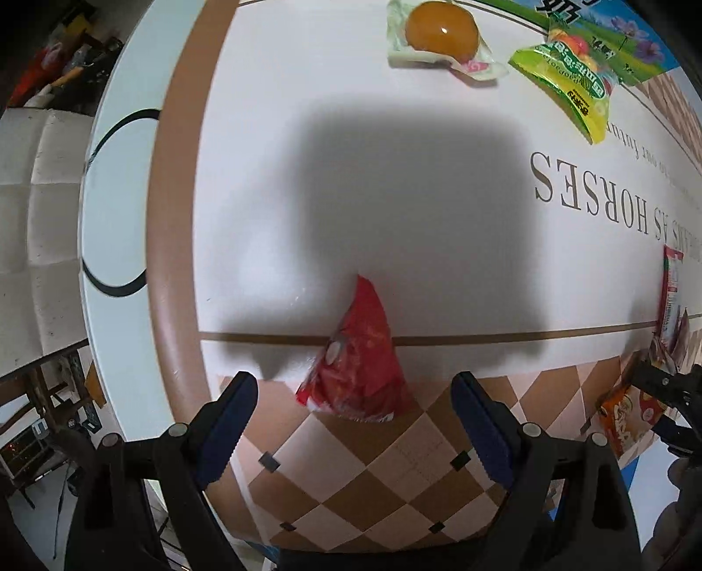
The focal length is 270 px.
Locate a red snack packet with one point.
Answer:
[358, 356]

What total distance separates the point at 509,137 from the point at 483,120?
0.053 ft

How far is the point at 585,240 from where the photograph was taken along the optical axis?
113 mm

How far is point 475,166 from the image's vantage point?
109 millimetres

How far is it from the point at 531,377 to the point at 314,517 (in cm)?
17.9

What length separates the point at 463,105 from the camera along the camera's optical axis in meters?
0.103

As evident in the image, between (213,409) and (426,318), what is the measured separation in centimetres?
9.7

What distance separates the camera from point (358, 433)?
0.444ft

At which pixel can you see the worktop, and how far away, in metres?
(263, 185), 0.113 metres

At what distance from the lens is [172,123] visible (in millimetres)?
105

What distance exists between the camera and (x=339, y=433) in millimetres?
136

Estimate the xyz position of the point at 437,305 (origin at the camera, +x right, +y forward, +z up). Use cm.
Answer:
(3.8, 12.2, -0.3)

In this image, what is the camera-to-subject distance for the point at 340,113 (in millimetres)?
106

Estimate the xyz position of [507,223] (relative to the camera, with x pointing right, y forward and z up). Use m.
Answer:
(0.075, 0.114, 0.037)

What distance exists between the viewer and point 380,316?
11.5 cm

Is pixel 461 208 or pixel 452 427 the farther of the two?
pixel 452 427

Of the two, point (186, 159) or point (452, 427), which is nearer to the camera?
point (186, 159)

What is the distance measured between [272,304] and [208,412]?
6.1 cm

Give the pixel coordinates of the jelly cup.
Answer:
(441, 31)
